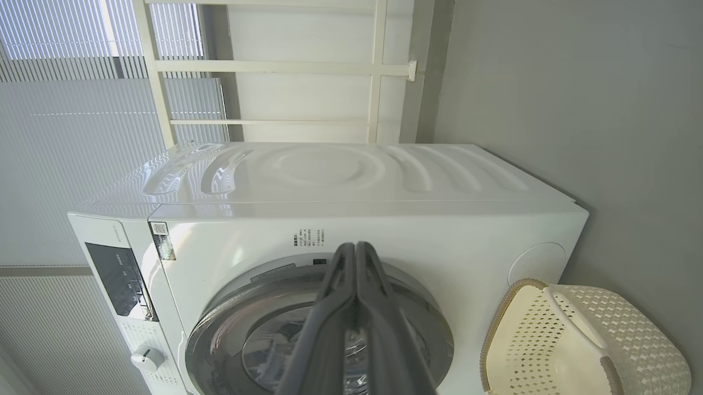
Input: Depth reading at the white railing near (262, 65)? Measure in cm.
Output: 97.6 centimeters
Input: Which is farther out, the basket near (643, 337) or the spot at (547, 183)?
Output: the spot at (547, 183)
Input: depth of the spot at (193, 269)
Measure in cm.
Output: 42.7 centimeters
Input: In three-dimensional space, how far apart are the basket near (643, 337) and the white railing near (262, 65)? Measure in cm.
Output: 108.8 centimeters
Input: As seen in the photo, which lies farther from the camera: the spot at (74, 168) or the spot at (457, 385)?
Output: the spot at (74, 168)
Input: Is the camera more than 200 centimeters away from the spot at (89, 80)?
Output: no
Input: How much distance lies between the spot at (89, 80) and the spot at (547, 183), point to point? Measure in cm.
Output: 137.2 centimeters
